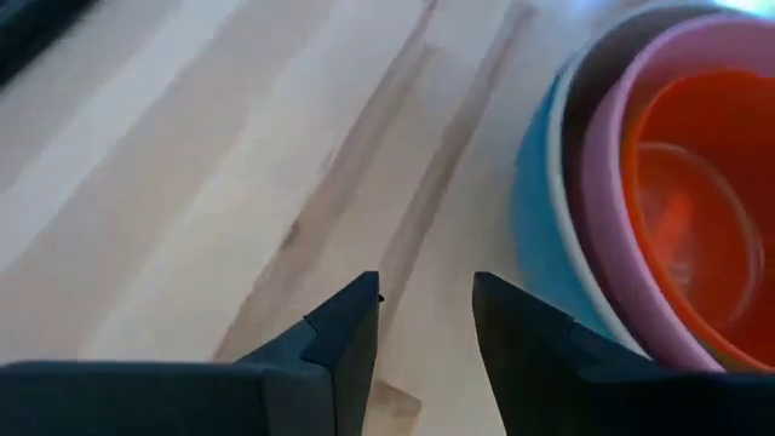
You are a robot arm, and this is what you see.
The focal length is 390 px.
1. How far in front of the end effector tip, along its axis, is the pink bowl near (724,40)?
Approx. 8.0 centimetres.
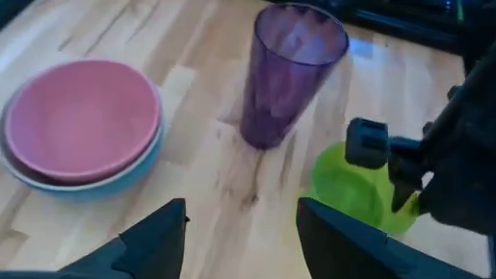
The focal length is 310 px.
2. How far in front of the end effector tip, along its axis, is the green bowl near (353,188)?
Approx. 25.7 centimetres.
